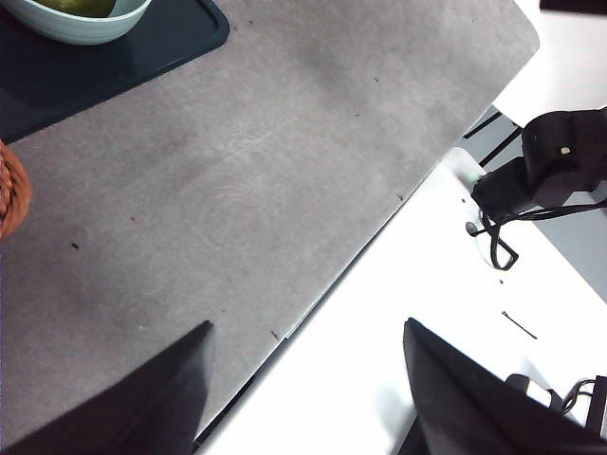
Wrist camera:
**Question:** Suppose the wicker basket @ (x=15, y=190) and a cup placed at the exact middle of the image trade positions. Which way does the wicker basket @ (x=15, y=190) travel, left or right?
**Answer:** right

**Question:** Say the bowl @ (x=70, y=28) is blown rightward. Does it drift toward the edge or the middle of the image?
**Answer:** the middle

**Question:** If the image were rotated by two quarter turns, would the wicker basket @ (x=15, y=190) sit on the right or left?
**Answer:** right

